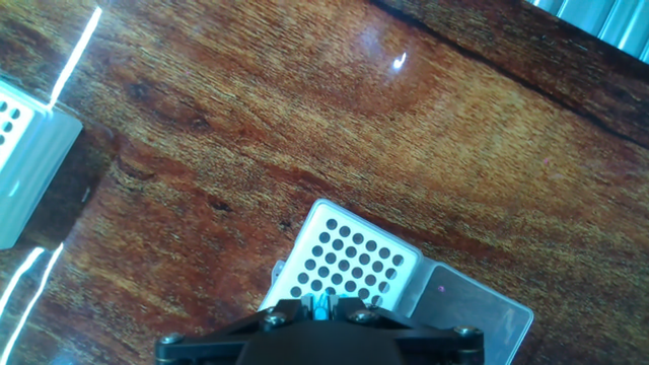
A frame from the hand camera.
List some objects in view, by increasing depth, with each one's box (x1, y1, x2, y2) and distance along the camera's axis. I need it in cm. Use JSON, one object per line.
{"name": "translucent plastic container", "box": [260, 200, 533, 365], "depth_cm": 32.0}
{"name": "white plastic box", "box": [0, 81, 82, 249], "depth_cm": 33.5}

